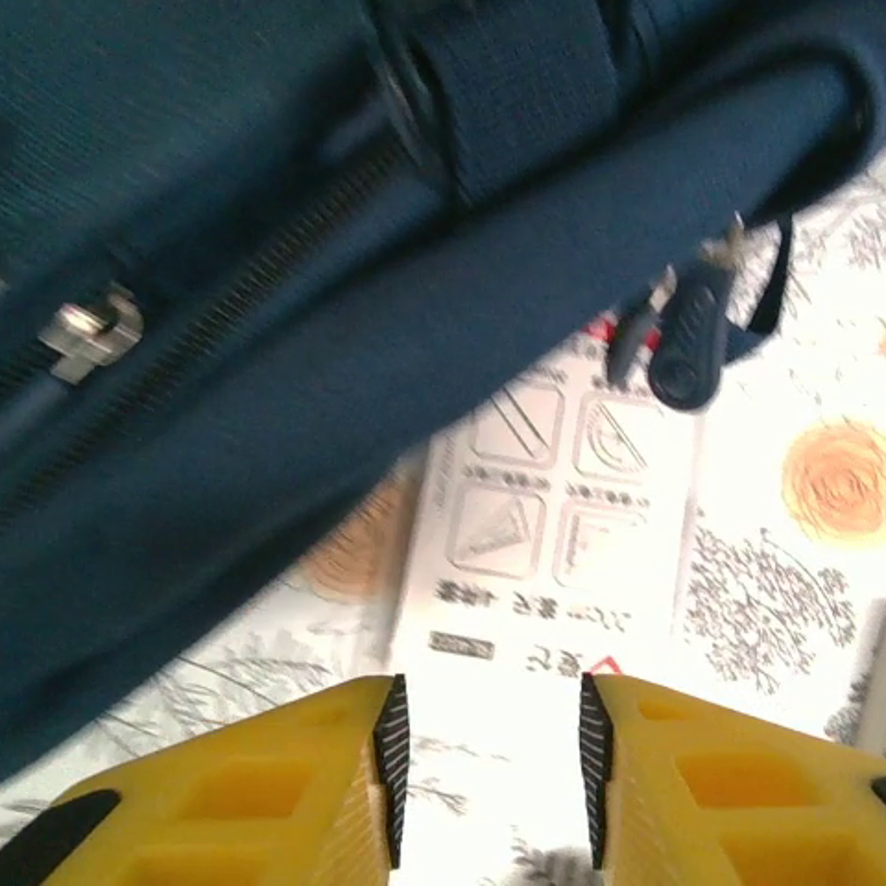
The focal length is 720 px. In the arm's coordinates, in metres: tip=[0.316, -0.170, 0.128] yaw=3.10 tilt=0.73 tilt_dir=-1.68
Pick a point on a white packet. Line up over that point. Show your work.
White packet: at (550, 499)
Going straight down, the gripper lands at: (471, 674)
Gap right in the picture: about 0.023 m
Gap up in the picture: about 0.048 m
Picture right, in the arm's axes = (cos(yaw), sin(yaw)) = (cos(3.10), sin(3.10)) = (-0.999, 0.042)
Picture up, in the arm's axes = (-sin(yaw), cos(yaw)) = (-0.042, -0.999)
Move = gap right * picture right + gap up * picture up = 0.023 * (-0.999, 0.042) + 0.048 * (-0.042, -0.999) = (-0.025, -0.047) m
Goal = tip + move = (0.316, -0.170) + (-0.025, -0.047) = (0.291, -0.217) m
Length of the move = sqrt((-0.025)^2 + (-0.047)^2) = 0.053 m
Already lined up (within 0.02 m)? 0.053 >= 0.02, so no
